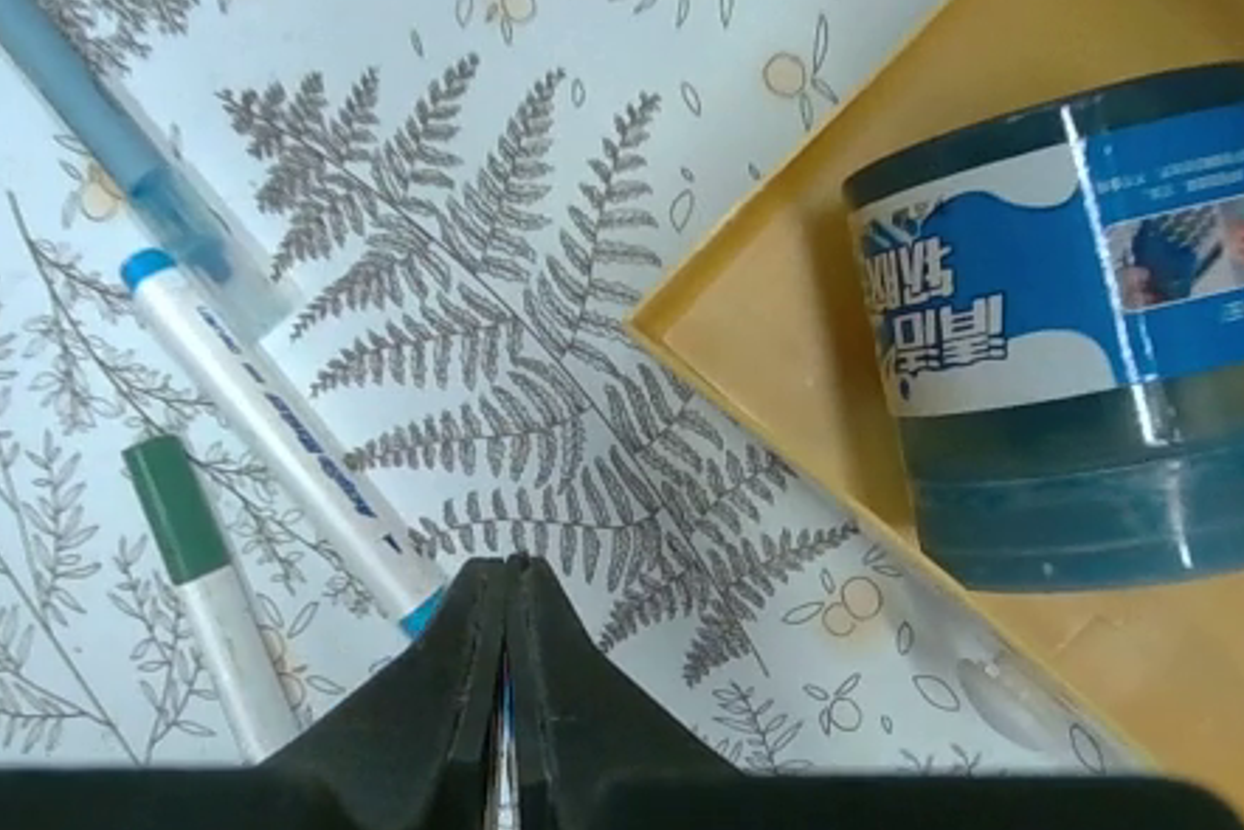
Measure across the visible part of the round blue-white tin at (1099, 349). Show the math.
Actual size ≈ 7.0 cm
Endpoints: (1049, 105), (1148, 582)
Apparent size = √((1148 − 1049)² + (582 − 105)²) = 487 px
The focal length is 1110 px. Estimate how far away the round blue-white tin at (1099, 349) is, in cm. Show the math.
Distance from the camera = focal length × actual size ÷ apparent size = 1110 × 7.0 ÷ 487 = 16.0 cm
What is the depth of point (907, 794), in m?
0.033
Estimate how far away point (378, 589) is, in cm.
22.4
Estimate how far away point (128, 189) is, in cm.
22.3
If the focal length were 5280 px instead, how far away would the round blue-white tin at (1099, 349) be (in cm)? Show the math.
Distance from the camera = focal length × actual size ÷ apparent size = 5280 × 7.0 ÷ 487 = 75.9 cm
